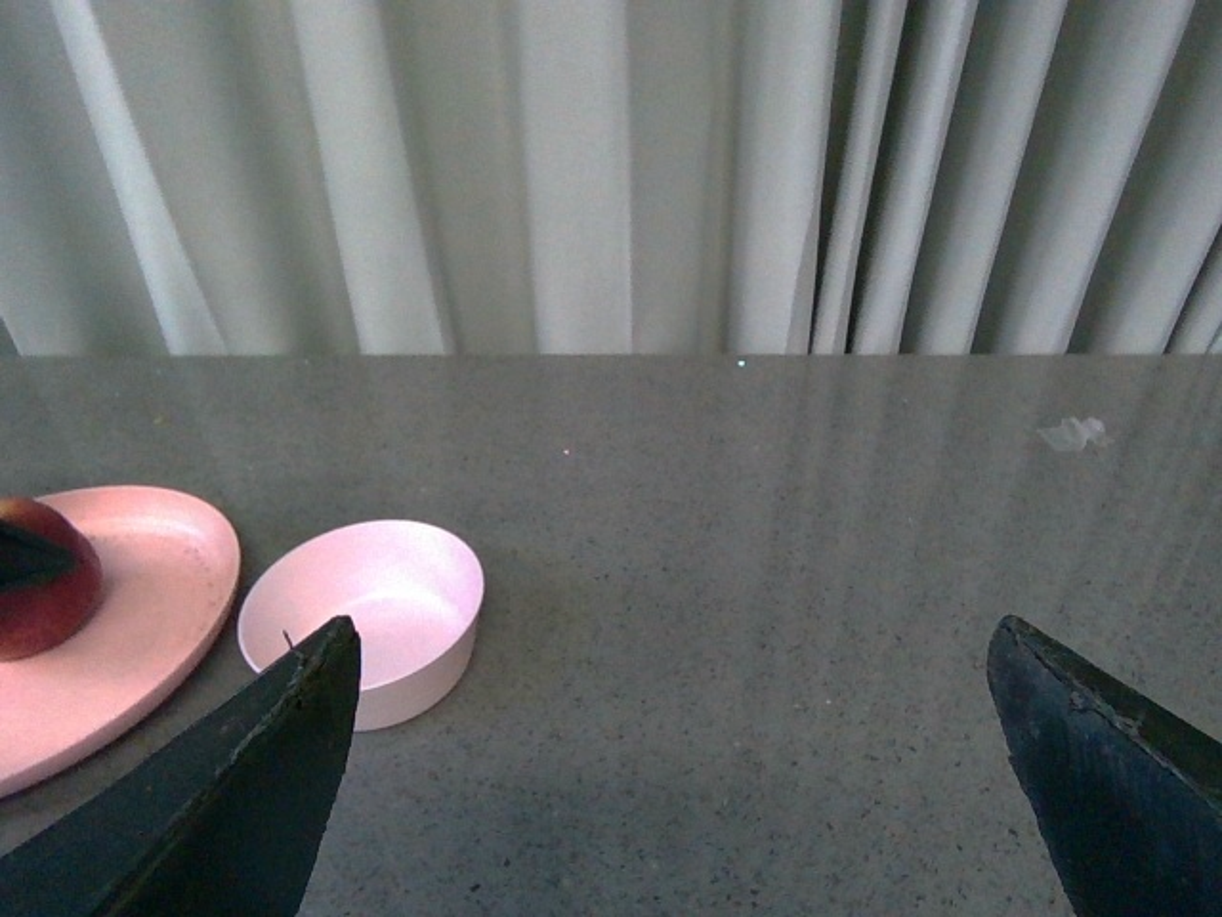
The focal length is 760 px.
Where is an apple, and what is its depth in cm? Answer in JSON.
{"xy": [48, 562], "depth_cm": 39.1}
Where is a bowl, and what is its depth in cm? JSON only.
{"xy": [405, 577], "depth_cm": 43.6}
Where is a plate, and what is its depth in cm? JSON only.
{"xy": [167, 545], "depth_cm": 47.8}
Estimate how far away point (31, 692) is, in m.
0.382
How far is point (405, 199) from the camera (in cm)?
64.7
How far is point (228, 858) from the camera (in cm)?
7.1
